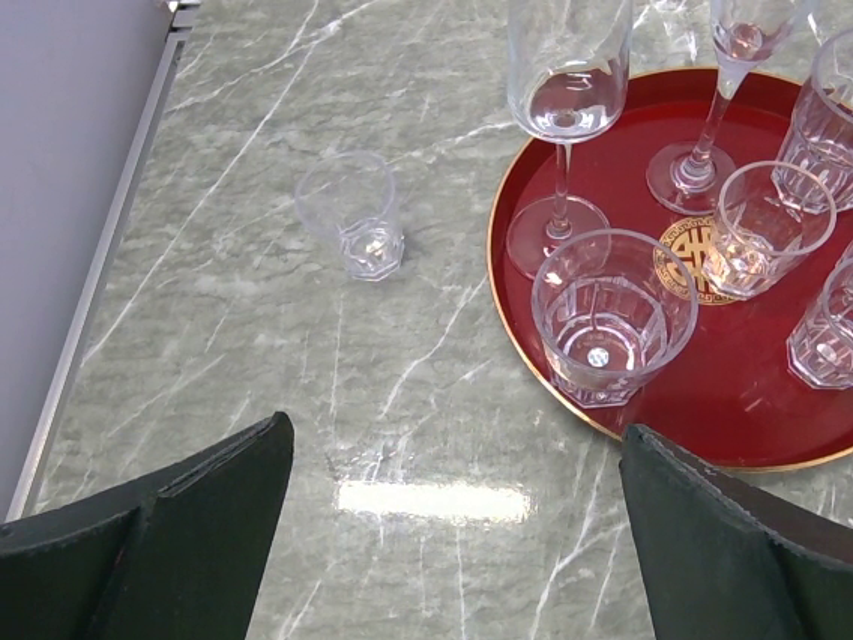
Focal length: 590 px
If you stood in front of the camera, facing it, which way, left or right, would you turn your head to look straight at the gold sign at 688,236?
left

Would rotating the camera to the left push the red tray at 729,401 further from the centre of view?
yes

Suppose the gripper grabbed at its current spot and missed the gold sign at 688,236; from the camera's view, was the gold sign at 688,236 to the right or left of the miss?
right

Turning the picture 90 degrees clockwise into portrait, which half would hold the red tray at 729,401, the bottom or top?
bottom

